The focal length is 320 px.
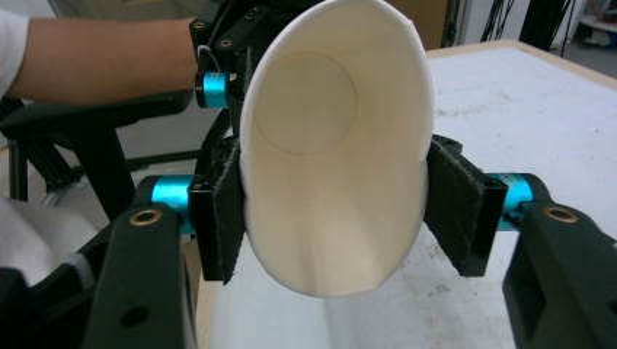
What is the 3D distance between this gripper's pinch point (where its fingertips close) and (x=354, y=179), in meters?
0.034

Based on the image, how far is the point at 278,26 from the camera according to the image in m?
0.173

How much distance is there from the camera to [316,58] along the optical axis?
0.139m

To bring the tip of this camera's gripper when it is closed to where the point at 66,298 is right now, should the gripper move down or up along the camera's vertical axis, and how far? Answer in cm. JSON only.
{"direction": "down", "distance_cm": 1.8}

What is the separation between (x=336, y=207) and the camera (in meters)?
0.137

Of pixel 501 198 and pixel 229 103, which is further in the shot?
pixel 229 103

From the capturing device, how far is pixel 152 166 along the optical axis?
4.457 feet

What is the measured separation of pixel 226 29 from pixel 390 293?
7.64 inches

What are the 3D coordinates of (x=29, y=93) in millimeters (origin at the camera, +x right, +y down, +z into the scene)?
(-291, -86, 329)

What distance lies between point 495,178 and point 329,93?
3.44 inches

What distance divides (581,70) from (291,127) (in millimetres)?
534

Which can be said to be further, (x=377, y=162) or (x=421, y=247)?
(x=421, y=247)

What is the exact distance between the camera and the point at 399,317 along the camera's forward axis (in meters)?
0.205

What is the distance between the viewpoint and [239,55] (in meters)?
0.145

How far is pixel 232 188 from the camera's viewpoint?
89mm

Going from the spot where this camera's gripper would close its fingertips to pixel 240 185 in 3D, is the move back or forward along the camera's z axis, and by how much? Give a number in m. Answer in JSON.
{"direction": "back", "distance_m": 0.017}

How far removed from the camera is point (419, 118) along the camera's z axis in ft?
0.330

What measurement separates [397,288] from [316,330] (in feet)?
0.210

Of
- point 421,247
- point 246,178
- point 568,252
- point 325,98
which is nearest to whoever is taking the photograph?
point 568,252

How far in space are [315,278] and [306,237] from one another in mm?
18

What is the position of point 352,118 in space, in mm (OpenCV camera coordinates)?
(23, -28, 157)

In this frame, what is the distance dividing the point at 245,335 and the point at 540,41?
1.447m

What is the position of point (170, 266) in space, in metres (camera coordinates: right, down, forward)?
(-0.026, 0.017, 0.060)

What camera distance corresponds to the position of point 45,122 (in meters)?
0.374

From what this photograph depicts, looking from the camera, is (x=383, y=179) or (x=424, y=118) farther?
(x=383, y=179)

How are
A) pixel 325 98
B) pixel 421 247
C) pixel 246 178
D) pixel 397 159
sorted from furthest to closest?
pixel 421 247 → pixel 325 98 → pixel 397 159 → pixel 246 178

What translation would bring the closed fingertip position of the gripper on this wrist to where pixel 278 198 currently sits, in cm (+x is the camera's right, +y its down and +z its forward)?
(-2.1, 0.1, 1.5)
